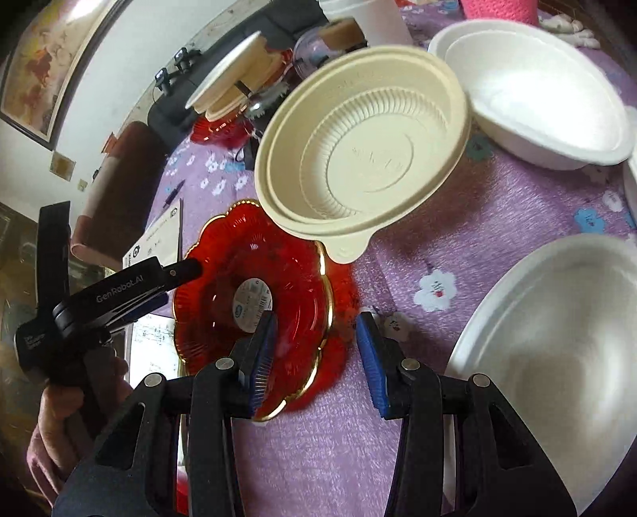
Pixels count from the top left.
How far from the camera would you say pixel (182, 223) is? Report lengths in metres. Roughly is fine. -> 0.32m
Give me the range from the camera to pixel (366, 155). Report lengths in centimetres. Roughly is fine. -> 17cm
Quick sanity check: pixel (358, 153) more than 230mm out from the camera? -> no
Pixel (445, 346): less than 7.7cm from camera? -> no
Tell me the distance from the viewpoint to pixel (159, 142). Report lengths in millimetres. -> 1161mm
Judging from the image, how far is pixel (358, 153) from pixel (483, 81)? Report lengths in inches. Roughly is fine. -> 5in
